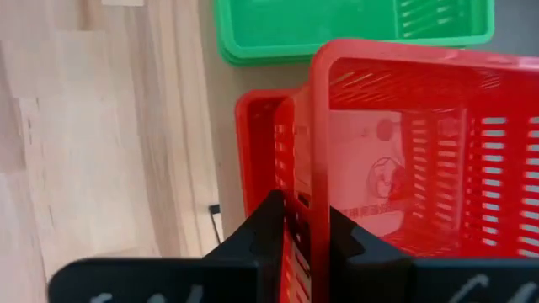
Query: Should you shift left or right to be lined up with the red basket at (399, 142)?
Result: right
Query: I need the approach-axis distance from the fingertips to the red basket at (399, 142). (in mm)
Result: 69
